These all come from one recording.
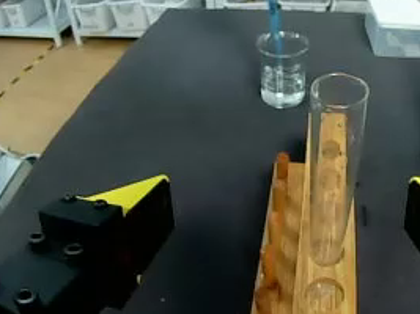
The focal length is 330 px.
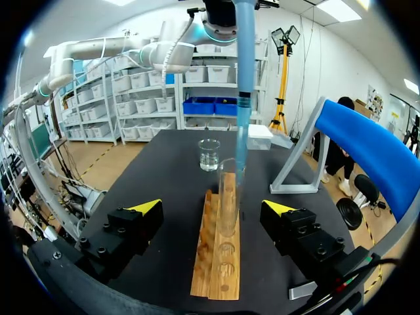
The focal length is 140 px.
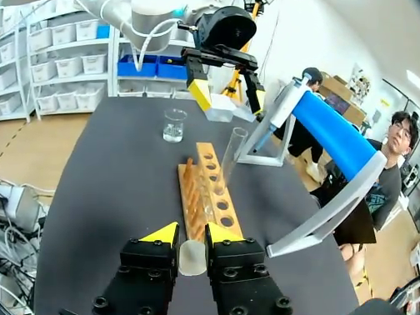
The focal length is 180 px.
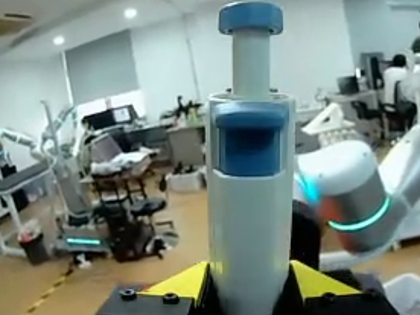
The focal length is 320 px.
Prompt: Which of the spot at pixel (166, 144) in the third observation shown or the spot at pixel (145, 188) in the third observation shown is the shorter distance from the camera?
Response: the spot at pixel (145, 188) in the third observation shown

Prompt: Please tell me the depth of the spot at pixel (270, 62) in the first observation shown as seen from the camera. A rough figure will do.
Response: 37 centimetres

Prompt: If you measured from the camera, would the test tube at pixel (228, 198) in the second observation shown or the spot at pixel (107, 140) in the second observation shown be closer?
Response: the test tube at pixel (228, 198) in the second observation shown

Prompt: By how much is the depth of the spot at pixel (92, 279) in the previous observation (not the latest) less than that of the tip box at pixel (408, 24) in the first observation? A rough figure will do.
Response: 23 centimetres

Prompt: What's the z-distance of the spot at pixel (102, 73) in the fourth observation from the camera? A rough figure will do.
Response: 578 centimetres

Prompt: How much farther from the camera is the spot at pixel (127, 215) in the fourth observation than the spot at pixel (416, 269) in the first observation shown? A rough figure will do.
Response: 248 centimetres

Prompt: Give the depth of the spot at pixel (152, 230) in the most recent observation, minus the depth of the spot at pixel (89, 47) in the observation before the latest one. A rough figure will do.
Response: 132 centimetres

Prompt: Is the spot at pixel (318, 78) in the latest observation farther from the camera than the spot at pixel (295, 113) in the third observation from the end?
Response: yep

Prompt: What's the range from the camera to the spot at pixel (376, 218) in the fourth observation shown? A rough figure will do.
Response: 39 centimetres

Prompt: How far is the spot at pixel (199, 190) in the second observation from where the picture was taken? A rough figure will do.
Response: 36 centimetres

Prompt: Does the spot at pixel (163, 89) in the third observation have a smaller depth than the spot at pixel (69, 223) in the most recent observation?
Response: yep

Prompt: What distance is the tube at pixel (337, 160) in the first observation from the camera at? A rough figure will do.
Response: 12 centimetres

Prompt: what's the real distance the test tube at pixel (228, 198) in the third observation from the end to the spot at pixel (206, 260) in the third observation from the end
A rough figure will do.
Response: 16 centimetres

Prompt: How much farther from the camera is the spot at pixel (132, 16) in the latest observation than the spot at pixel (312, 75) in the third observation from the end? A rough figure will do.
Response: 282 centimetres

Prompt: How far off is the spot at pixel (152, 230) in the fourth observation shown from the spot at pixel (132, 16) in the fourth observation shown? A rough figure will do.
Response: 337 centimetres

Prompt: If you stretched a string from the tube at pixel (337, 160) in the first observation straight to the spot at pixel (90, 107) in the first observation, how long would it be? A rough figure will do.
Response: 43 centimetres

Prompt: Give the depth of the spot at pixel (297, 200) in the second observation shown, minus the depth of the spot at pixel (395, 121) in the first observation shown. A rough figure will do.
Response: -6 centimetres

